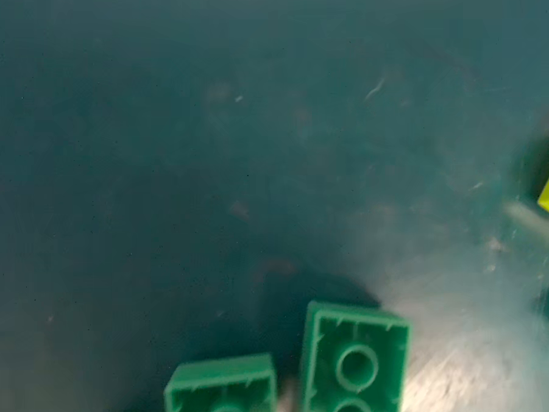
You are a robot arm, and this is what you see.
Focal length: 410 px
Question: i need the depth for point (212, 342)
(in cm) Use a full sentence.
Answer: The z-distance from the camera to point (212, 342) is 14.6 centimeters.

Question: Let me know the depth of point (20, 348). (in cm) Use a full sentence.
Answer: From where the picture was taken, point (20, 348) is about 14.3 centimeters away.

Question: Say the depth of point (340, 43). (in cm) Use a full sentence.
Answer: Measured from the camera, point (340, 43) is 14.6 centimeters away.

Question: Estimate the distance between the camera and point (384, 38). (in cm) Use a full sentence.
Answer: Along the camera's viewing axis, point (384, 38) is 14.7 centimeters out.

Question: Point (283, 172) is how far from the camera in cm? Use a full sentence.
Answer: Relative to the camera, point (283, 172) sits at a depth of 14.6 centimeters.

Question: What's the range from the camera to point (295, 344) in cm? Use a full sentence.
Answer: The camera's distance to point (295, 344) comes out to 14.7 centimeters.

Question: how far away is point (142, 395) from the camera in this shot
(in cm) Use a full sentence.
Answer: Measured from the camera, point (142, 395) is 14.5 centimeters away.

Question: Estimate the distance that separates point (340, 43) and point (142, 395). (in cm) Use a full sentence.
Answer: The actual distance between point (340, 43) and point (142, 395) is close to 13.4 centimeters.

